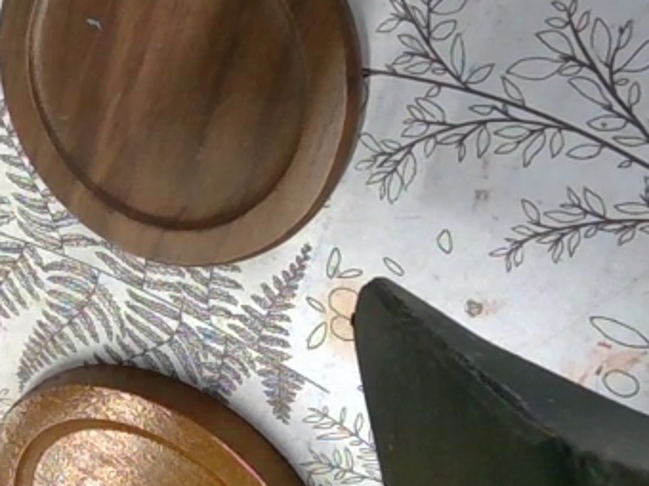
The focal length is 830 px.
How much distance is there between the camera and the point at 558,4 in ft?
0.50

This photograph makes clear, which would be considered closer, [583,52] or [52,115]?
[583,52]

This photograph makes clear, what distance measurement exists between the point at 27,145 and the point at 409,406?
0.405 ft

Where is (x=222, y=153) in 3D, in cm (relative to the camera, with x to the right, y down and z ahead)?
(-2.3, -2.0, 17.9)

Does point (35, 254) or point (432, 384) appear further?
point (35, 254)

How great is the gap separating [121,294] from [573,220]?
111 mm

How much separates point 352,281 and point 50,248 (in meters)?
0.08

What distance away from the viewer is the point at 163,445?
0.21 metres

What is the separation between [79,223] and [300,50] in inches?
3.19

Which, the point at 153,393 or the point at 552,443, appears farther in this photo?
the point at 153,393

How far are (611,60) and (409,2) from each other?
0.04m

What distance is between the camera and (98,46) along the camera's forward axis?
179 mm

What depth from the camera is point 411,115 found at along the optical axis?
169 millimetres

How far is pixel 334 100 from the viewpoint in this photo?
166mm

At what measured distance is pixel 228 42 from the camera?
16.9cm

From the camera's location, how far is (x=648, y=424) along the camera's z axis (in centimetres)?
9.0

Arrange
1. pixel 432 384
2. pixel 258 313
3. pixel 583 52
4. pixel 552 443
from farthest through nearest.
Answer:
pixel 258 313 → pixel 583 52 → pixel 432 384 → pixel 552 443

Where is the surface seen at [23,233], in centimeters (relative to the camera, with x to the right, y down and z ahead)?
(-8.2, -0.2, 21.6)

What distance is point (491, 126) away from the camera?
165mm

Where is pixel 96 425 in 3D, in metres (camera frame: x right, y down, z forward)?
(-0.062, 0.050, 0.221)

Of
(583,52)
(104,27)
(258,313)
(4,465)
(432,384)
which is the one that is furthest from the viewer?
(4,465)

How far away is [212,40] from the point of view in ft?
0.56
